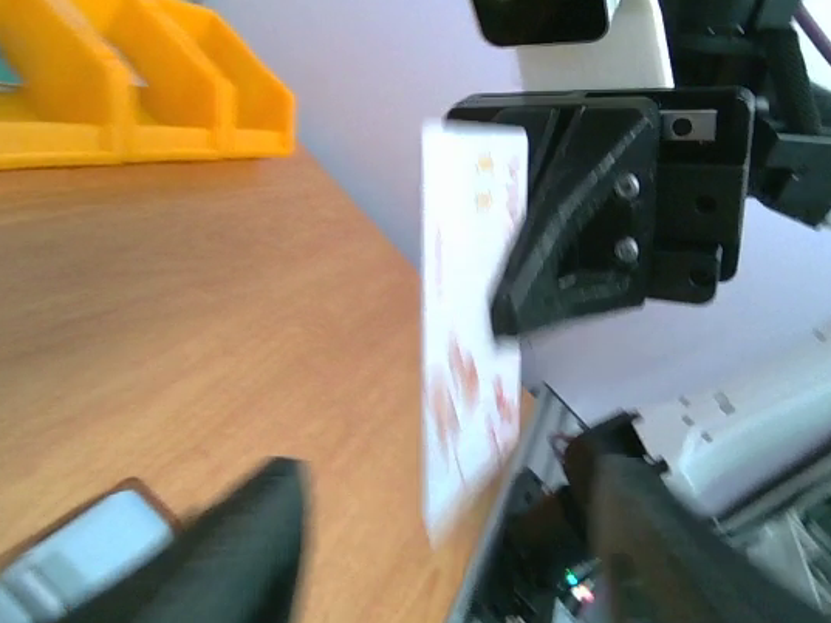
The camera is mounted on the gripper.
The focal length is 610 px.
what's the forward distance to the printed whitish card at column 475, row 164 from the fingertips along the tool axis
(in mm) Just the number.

62

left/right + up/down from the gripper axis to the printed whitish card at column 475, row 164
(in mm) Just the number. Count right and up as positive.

4, 35

